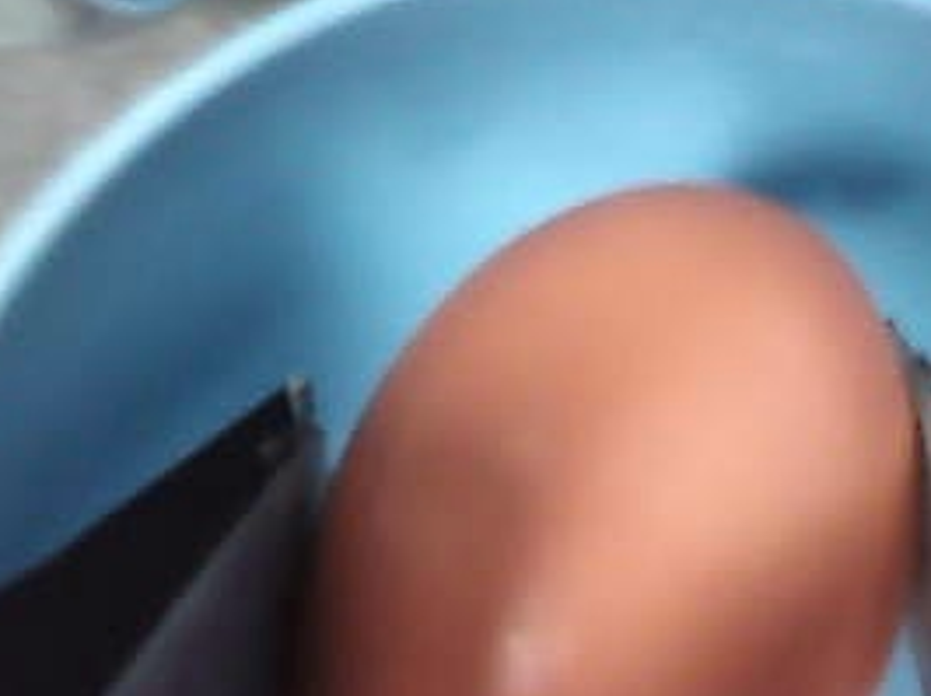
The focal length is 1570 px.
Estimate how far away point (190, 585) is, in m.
0.096
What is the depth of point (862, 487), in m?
0.111
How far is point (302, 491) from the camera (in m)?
0.122
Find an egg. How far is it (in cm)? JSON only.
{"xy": [621, 557], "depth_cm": 10.1}
